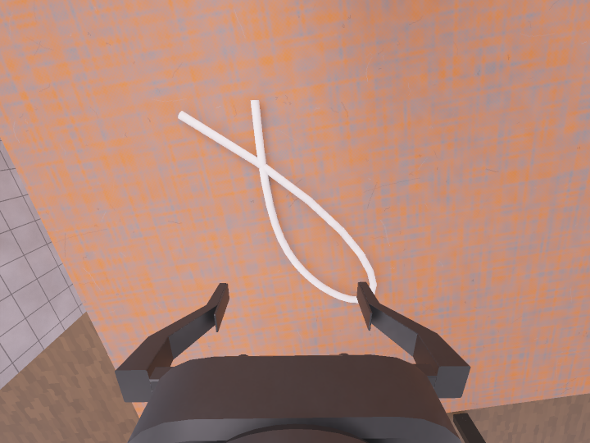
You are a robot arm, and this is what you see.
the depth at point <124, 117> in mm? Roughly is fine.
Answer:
184 mm
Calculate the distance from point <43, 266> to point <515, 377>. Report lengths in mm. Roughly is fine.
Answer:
766 mm
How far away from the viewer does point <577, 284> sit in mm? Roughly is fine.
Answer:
236 mm
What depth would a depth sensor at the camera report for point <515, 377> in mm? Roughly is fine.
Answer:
270 mm
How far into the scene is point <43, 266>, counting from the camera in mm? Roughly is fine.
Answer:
536 mm
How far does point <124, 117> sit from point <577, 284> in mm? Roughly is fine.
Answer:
385 mm
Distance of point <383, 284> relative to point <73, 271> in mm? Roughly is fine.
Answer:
256 mm
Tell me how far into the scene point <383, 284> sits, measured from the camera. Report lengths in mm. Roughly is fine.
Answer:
232 mm
